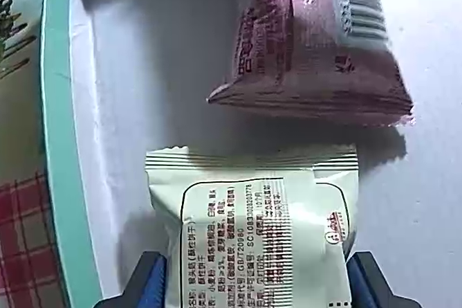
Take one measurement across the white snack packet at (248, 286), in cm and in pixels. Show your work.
Physical size ≈ 4.8 cm
Edge pixels: (166, 286), (348, 287)
Size in pixels = √((348 − 166)² + (287 − 286)²) = 182 px
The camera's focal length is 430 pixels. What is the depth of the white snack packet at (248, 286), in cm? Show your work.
Depth = focal length × physical size ÷ size in pixels = 430 × 4.8 ÷ 182 = 11.3 cm
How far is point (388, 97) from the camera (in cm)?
13.2
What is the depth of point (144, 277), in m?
0.102
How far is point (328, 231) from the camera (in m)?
0.109
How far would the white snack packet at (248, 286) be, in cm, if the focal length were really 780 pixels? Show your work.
Depth = focal length × physical size ÷ size in pixels = 780 × 4.8 ÷ 182 = 20.6 cm
